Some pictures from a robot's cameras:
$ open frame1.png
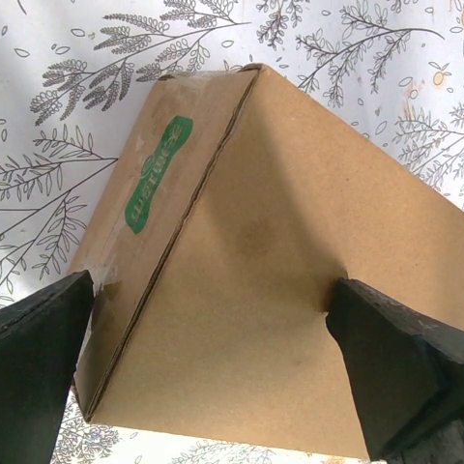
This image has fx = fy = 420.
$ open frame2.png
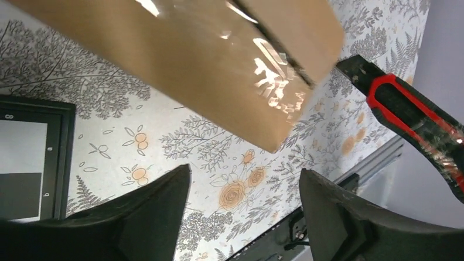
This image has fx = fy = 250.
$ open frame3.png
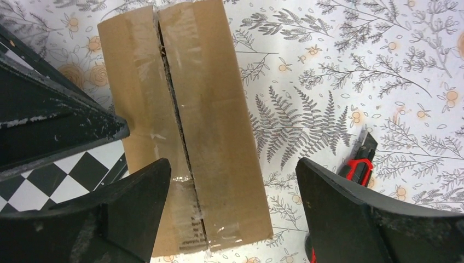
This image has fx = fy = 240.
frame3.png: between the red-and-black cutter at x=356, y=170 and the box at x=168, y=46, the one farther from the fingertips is the red-and-black cutter.
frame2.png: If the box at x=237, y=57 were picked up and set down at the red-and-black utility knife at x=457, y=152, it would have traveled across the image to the right.
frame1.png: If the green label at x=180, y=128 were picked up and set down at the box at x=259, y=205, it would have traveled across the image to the right.
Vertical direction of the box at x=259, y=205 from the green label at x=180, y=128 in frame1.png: down
